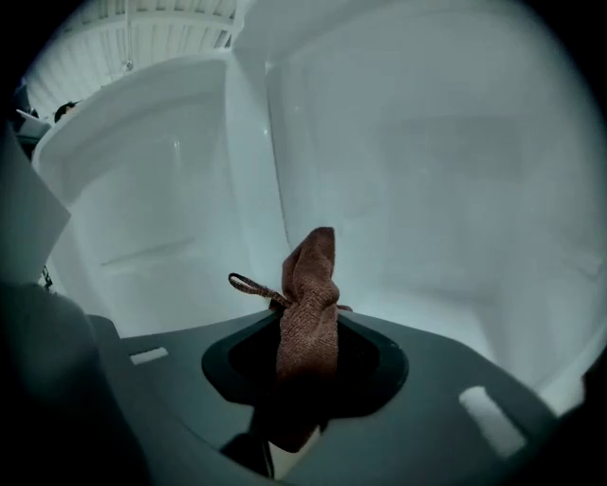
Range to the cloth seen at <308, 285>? From the viewpoint of this photo, the cloth seen at <308, 285> is 8 cm away.
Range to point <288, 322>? From the viewpoint of this photo, point <288, 322> is 8 cm away.
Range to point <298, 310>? From the viewpoint of this photo, point <298, 310> is 8 cm away.
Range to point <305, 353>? From the viewpoint of this photo, point <305, 353> is 6 cm away.
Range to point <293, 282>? From the viewpoint of this photo, point <293, 282> is 9 cm away.
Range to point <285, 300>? From the viewpoint of this photo, point <285, 300> is 9 cm away.
